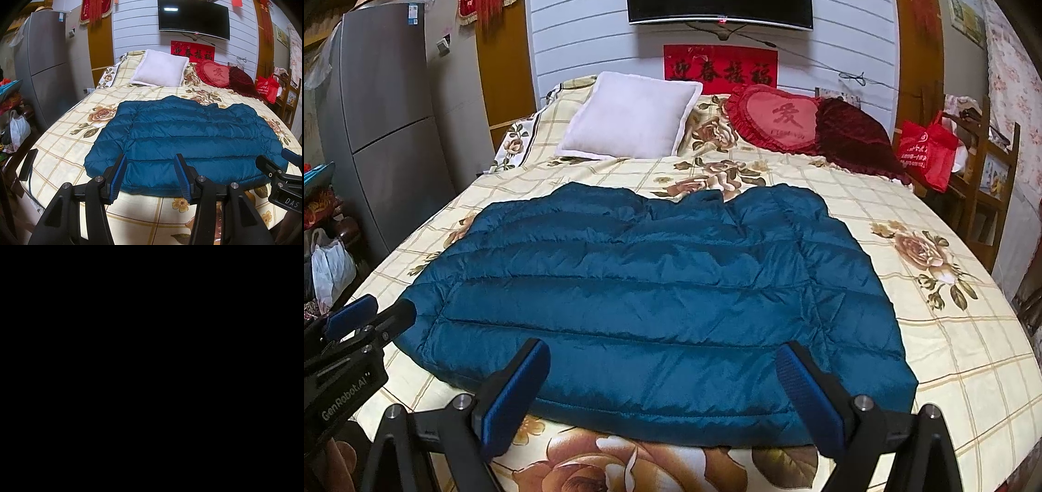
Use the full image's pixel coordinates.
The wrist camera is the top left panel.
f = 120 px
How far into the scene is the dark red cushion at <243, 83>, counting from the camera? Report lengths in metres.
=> Approximately 0.913 m.
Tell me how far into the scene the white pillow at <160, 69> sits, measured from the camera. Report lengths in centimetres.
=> Approximately 81.0 cm.
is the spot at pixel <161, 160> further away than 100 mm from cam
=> Yes.
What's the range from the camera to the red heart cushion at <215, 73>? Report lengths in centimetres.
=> Approximately 95.4 cm.
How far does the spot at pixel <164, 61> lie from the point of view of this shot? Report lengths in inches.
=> Approximately 32.4 in.
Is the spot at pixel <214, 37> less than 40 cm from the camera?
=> No.
